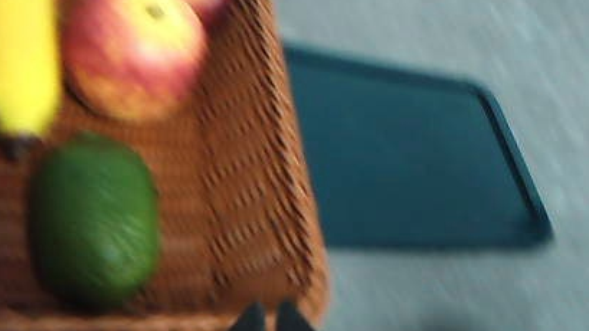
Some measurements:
Query: Which way should the gripper drift, left or right, to bump into the red apple?
Result: left
Query: Would turning the camera left swing it away from or toward the dark green avocado?
Result: toward
Query: If the image were cropped to keep only x >= width / 2, would the dark green avocado be cut out?
Result: yes
Query: In pixel coordinates where y counts downward from the top row, which of the dark green avocado or the red apple has the larger y value?
Result: the dark green avocado
